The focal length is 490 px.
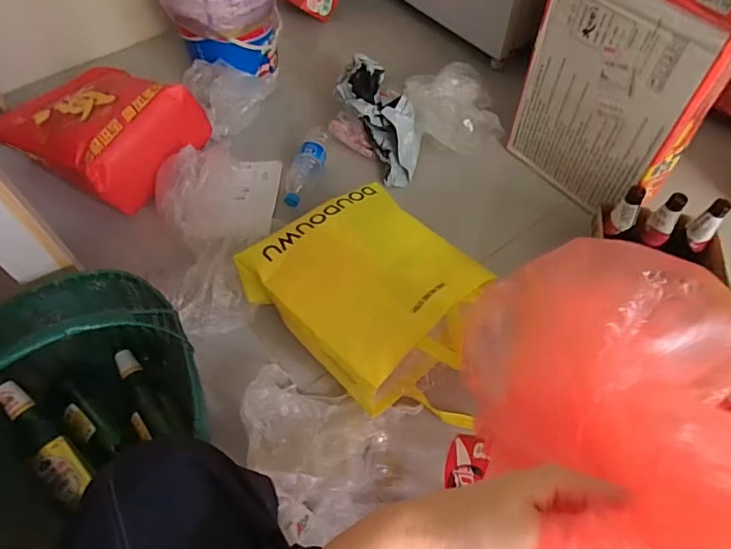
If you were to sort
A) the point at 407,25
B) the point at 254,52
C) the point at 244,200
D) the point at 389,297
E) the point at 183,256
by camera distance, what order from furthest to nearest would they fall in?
the point at 407,25 > the point at 254,52 > the point at 244,200 > the point at 183,256 > the point at 389,297

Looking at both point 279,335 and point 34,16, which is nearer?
point 279,335

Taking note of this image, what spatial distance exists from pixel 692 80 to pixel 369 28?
0.97 meters

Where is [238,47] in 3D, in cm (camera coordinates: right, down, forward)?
(-29.8, -53.3, 115.5)

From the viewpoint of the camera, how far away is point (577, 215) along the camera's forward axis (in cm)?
101.1

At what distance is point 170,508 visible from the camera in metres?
0.32

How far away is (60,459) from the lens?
689 millimetres

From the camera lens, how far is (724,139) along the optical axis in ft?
3.88

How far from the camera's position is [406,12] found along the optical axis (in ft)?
4.71

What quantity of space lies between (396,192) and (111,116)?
765 millimetres

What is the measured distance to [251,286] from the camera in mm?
845

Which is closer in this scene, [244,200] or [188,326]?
[188,326]

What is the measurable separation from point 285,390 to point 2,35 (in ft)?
3.71

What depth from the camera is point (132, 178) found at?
3.248 feet

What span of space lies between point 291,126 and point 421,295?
1020mm

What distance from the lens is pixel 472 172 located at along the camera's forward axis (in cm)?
142.3

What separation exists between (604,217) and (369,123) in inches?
20.17

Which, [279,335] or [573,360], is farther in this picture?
[279,335]

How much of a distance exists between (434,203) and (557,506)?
125.8cm

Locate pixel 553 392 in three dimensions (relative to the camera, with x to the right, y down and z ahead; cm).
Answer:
(13.6, 8.5, 35.5)

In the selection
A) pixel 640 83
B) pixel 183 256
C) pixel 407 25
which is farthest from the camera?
pixel 407 25

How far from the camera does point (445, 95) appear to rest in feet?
3.66

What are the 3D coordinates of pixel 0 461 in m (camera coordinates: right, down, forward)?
(-0.516, 0.264, 0.696)
